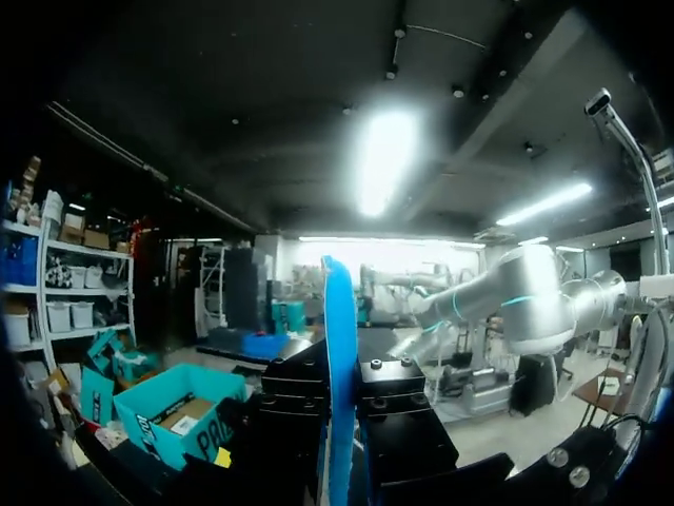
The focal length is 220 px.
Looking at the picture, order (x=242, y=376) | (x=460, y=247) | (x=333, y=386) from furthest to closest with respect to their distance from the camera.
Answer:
(x=460, y=247)
(x=242, y=376)
(x=333, y=386)

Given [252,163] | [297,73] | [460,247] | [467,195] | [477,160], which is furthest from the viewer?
[460,247]

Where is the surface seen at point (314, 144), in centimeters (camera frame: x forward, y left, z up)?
(279.4, 41.3, 160.6)

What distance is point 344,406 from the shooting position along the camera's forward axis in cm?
8.1

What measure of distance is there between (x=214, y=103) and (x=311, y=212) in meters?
3.810

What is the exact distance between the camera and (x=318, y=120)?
241.7 centimetres

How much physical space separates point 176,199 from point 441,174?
4621 mm

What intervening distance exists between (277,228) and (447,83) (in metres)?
5.303

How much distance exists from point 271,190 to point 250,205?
2.907ft

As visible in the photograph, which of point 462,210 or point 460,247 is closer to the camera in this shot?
point 462,210

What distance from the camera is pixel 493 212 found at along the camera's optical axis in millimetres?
4272

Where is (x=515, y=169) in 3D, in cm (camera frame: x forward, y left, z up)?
(253.8, -272.6, 144.7)

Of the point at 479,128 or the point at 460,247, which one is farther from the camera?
the point at 460,247

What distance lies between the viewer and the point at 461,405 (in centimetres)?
147.7

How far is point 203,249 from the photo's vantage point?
382.0cm

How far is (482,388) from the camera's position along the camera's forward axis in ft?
4.449

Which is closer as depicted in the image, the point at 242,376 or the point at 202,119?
the point at 242,376

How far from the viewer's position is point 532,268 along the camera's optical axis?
0.812ft

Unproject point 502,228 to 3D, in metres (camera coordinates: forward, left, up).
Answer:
(4.728, -4.168, 0.841)

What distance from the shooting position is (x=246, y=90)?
1.814 m

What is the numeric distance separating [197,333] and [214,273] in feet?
3.930

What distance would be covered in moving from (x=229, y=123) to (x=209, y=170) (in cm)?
110.9

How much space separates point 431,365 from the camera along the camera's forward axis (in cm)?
274.8
